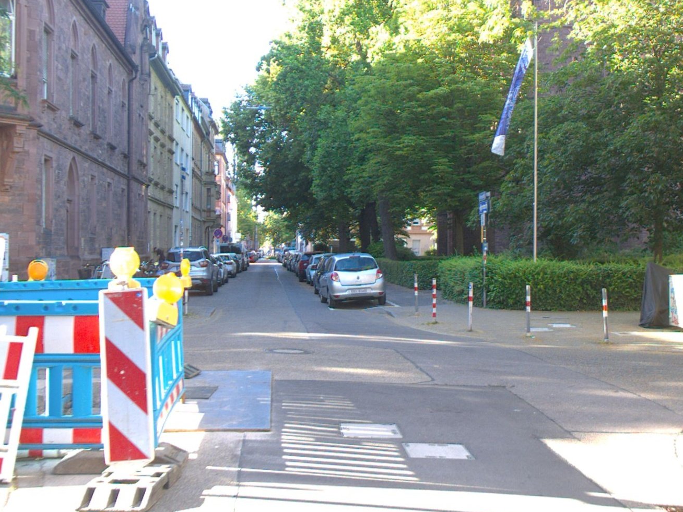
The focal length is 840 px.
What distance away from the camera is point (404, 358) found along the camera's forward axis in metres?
11.9

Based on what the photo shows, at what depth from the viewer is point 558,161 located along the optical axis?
23202 millimetres

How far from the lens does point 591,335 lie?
1639 centimetres

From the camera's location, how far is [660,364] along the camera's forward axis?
39.7ft

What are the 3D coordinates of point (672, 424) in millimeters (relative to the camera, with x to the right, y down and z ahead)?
(3089, 1503, 7811)

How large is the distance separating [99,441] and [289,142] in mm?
48455

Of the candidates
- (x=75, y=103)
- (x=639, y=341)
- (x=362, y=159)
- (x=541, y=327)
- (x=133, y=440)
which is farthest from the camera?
(x=362, y=159)

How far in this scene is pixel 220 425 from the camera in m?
7.05

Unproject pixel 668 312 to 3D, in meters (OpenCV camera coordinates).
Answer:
(7.02, 1.15, 17.93)

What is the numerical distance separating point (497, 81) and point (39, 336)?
2772 cm

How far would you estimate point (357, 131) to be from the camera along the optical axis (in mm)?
38295

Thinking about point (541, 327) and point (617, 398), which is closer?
point (617, 398)

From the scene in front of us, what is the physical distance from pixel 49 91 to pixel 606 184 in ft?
54.7

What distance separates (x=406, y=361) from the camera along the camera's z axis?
37.3ft

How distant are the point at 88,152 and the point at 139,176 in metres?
10.5

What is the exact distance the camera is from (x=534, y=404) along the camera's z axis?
852 centimetres

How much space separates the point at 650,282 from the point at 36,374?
43.1 ft

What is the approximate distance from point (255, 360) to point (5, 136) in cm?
1433

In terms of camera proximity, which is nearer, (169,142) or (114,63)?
(114,63)

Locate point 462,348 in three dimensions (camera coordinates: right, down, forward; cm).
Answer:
(194, 141, 1347)

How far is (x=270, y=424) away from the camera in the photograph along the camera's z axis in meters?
7.06

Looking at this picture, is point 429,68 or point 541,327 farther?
point 429,68

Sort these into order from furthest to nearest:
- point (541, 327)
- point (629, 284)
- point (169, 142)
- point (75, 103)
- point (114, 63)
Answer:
point (169, 142), point (114, 63), point (75, 103), point (629, 284), point (541, 327)
